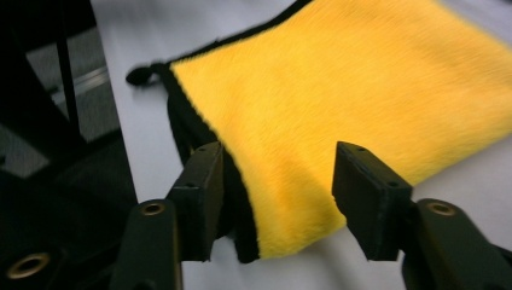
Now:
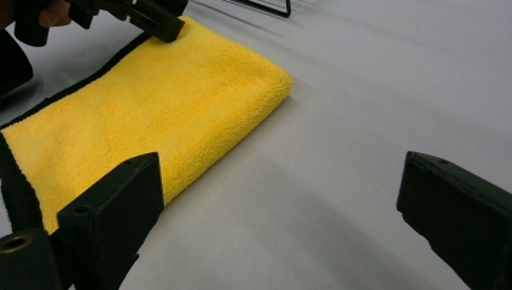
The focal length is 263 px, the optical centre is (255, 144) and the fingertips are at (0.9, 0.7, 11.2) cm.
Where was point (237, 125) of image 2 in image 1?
[475, 142]
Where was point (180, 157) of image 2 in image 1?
[400, 165]
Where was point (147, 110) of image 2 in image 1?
[343, 88]
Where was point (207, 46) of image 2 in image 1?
[433, 24]
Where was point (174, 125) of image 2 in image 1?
[382, 118]
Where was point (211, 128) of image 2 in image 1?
[440, 139]
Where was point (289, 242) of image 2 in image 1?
out of view
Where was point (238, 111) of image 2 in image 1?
[478, 125]
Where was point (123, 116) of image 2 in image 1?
[312, 87]
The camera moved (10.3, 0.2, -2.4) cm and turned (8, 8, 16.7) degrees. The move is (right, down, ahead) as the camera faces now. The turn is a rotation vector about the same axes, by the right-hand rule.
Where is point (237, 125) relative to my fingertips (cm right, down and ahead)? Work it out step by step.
Match in image 1: (475, 142)
Lens distortion: small
Corrected for the turn = (475, 142) rotated by (-8, -8, -16.7) degrees = (414, 125)
Parallax in x = 414 − 237 = 177 px
Pixels from centre = 414 − 255 = 159 px
Depth = (focal length × move right − pixels from centre × move ahead) / parallax = (263 × 10.3 − 159 × (-2.4)) / 177 = (2708.9 − (-381.6)) / 177 = 3090.5 / 177 = 17.5 cm
Right of the camera = (x − centre x) × depth / focal length = (237 − 255) × 17.5 / 263 = -1.2 cm
Down from the camera = (y − centre y) × depth / focal length = (125 − 144) × 17.5 / 263 = -1.3 cm
Offset = (right, down, depth) − fingertips = (-1.2, -1.3, 17.5) − (0.9, 0.7, 11.2) = (-2.1, -2.0, 6.3) cm
Between the fingers? no
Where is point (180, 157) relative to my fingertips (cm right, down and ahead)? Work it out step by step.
Match in image 1: (400, 165)
Lens distortion: small
Corrected for the turn = (400, 165) rotated by (-8, -8, -16.7) degrees = (362, 164)
Parallax in x = 362 − 180 = 182 px
Pixels from centre = 362 − 255 = 107 px
Depth = (focal length × move right − pixels from centre × move ahead) / parallax = (263 × 10.3 − 107 × (-2.4)) / 182 = (2708.9 − (-256.8)) / 182 = 2965.7 / 182 = 16.3 cm
Right of the camera = (x − centre x) × depth / focal length = (180 − 255) × 16.3 / 263 = -4.6 cm
Down from the camera = (y − centre y) × depth / focal length = (157 − 144) × 16.3 / 263 = 0.8 cm
Offset = (right, down, depth) − fingertips = (-4.6, 0.8, 16.3) − (0.9, 0.7, 11.2) = (-5.5, 0.1, 5.1) cm
Between the fingers? no
